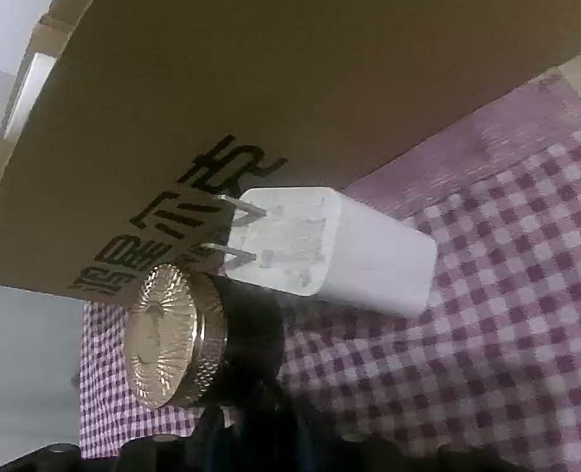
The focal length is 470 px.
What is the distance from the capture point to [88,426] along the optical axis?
305 millimetres

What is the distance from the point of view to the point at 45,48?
26.9 centimetres

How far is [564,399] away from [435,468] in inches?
1.67

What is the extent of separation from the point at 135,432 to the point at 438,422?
0.195 metres

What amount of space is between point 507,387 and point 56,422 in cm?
115.2

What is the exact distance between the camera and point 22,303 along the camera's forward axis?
1033 mm

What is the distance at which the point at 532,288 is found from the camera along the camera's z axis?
0.115m

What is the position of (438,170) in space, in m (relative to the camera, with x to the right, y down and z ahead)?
(0.045, -0.021, 0.141)

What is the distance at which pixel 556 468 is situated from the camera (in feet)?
0.309

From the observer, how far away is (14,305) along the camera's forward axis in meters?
1.015

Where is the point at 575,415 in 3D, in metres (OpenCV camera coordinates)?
(0.071, 0.041, 0.096)

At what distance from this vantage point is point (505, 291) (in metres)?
0.121

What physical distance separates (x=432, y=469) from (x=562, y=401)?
43 millimetres

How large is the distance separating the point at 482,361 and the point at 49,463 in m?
0.109

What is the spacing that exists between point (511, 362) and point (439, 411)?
0.084ft

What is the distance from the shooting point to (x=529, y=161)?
0.410 feet

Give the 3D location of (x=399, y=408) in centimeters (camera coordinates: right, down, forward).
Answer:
(3.3, 5.1, 13.4)

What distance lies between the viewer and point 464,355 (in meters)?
0.124
